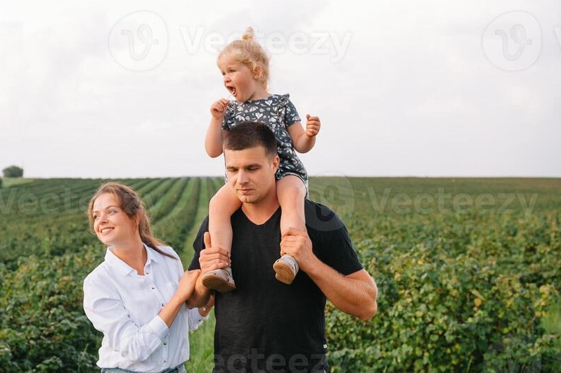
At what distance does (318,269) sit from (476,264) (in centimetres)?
357

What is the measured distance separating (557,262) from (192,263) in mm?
8339

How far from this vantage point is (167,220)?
2477 cm

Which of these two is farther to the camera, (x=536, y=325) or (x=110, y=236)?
(x=536, y=325)

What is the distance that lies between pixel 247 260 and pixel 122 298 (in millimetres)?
590

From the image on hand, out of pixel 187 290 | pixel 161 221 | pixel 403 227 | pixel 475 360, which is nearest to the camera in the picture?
pixel 187 290

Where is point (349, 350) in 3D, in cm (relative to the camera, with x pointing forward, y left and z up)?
(582, -63, -151)

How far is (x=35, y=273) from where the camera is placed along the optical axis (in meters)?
6.75

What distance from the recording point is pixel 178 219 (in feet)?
87.3

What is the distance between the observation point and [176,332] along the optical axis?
110 inches

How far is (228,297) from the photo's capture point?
2851 millimetres

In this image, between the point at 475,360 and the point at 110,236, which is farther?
the point at 475,360

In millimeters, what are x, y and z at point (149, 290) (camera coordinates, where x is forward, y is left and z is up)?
(2799, 601, -478)

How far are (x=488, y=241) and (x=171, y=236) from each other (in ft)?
38.0

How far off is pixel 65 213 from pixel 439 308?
1143 inches

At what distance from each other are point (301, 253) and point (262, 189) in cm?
36

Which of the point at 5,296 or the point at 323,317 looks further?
the point at 5,296

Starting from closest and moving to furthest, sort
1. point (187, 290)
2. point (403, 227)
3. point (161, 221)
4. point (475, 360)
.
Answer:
point (187, 290) → point (475, 360) → point (403, 227) → point (161, 221)

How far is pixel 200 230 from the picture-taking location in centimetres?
307

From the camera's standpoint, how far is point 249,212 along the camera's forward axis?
2.98 metres

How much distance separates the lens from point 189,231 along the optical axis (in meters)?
25.5

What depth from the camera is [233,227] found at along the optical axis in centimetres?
298

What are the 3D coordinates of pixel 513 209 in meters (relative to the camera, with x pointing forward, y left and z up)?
(26.79, -9.23, -0.99)
